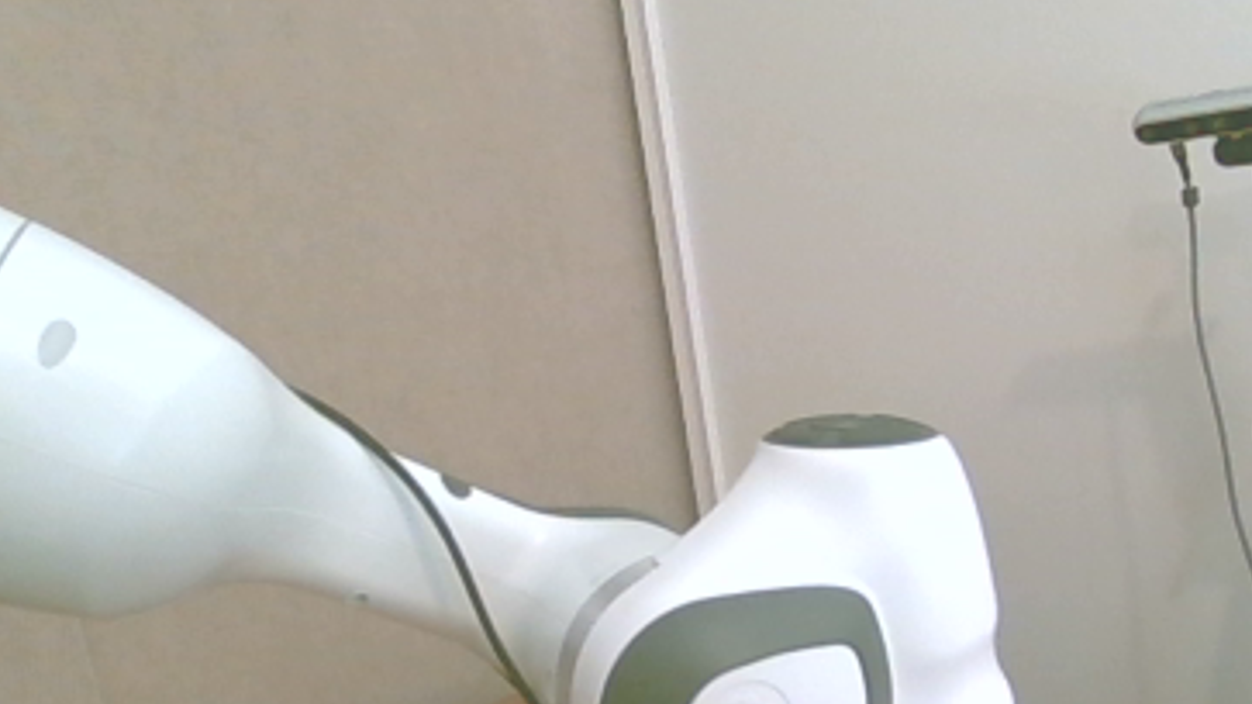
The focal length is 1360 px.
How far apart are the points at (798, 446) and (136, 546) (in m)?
0.23
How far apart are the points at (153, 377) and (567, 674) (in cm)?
18.3
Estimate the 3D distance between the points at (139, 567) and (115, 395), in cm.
5.2
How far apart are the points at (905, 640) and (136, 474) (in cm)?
26.5
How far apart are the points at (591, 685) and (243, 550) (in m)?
0.12
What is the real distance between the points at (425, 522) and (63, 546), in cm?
16.8
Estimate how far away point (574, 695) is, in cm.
49.2
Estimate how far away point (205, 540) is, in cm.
40.6
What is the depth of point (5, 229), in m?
0.37
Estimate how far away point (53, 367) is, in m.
0.36
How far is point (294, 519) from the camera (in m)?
0.48
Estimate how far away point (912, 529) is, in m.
0.50
